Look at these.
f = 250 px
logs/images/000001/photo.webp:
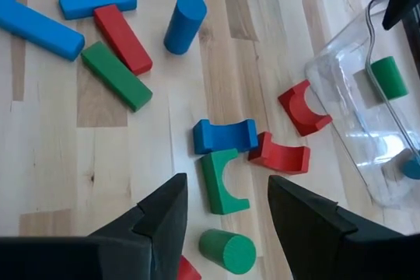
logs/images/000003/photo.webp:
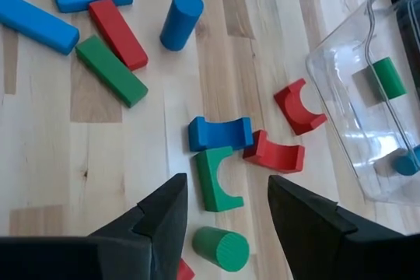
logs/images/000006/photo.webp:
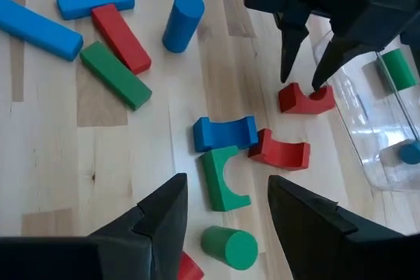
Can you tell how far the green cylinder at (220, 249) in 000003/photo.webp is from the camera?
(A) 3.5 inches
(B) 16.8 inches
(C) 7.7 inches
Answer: (C) 7.7 inches
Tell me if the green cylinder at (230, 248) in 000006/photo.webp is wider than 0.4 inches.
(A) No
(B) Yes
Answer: (B) Yes
